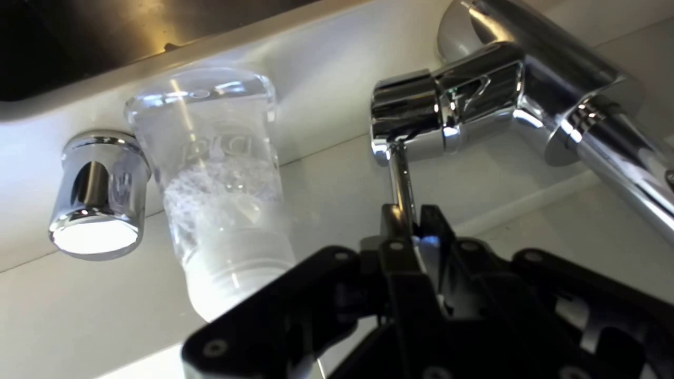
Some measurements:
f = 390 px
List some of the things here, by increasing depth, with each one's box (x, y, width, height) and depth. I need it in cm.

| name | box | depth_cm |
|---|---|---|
| chrome cylindrical cap | [48, 130, 103, 131] | 19.1 |
| chrome cylindrical cap | [370, 69, 74, 97] | 19.5 |
| clear plastic soap bottle | [126, 68, 169, 253] | 19.7 |
| dark sink basin | [0, 0, 318, 102] | 27.5 |

